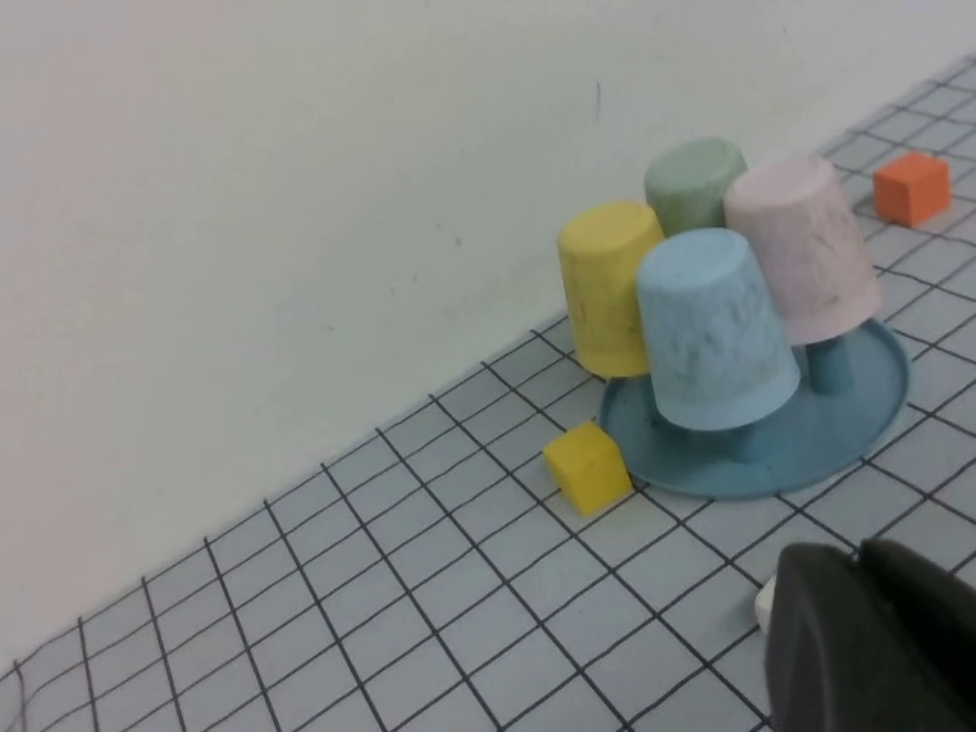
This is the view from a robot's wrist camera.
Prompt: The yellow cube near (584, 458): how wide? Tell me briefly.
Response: Something like 49 millimeters.

